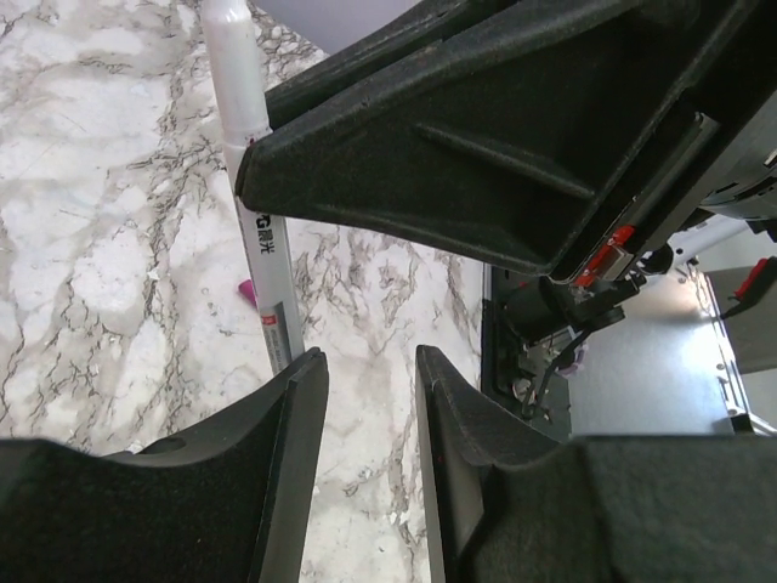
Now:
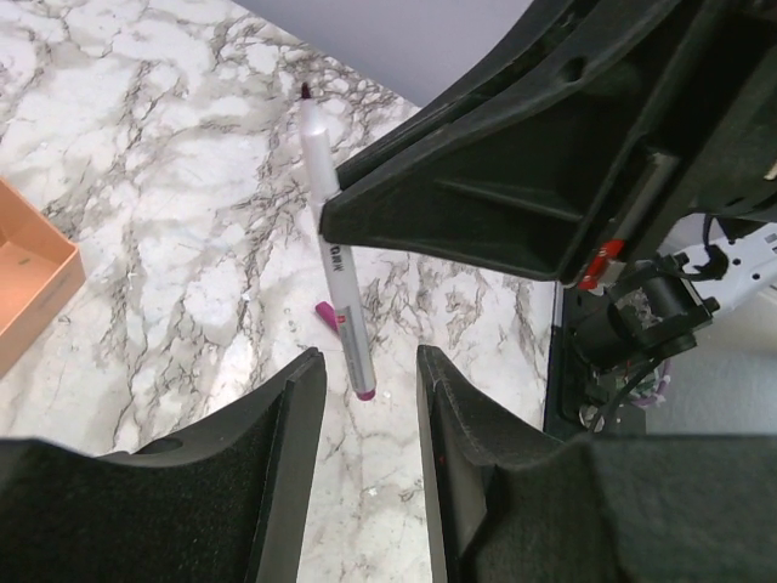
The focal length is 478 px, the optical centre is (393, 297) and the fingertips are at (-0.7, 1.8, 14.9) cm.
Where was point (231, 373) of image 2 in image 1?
[140, 368]
